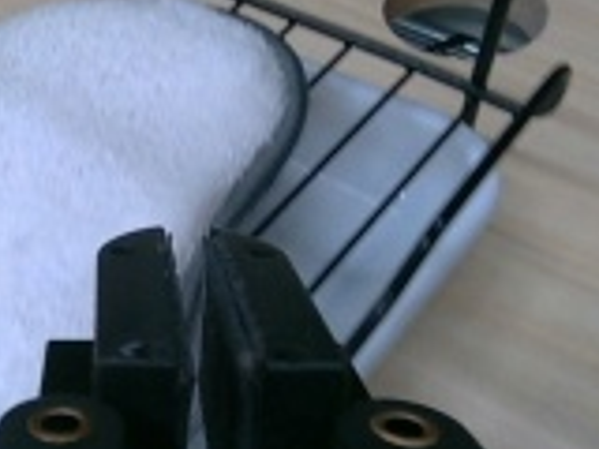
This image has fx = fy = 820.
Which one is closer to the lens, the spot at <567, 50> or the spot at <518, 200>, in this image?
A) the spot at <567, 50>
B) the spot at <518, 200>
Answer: B
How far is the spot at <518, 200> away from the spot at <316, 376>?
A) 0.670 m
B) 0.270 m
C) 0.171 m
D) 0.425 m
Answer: C
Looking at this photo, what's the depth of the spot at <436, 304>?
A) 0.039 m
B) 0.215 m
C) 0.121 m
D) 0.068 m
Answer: B
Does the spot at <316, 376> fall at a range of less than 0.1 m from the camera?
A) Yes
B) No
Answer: A
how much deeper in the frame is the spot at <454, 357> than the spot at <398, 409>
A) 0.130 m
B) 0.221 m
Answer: A
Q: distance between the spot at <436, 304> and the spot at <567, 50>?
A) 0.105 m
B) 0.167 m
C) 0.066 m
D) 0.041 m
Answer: A
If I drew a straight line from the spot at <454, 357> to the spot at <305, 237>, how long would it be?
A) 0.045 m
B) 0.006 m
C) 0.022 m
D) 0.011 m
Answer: A
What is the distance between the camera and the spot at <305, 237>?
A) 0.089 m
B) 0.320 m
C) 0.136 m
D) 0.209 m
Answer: D
